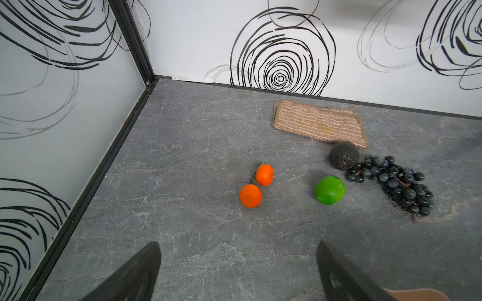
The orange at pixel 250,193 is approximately forty-two millimetres in width.
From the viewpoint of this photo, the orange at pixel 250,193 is three hundred twenty-one millimetres away.
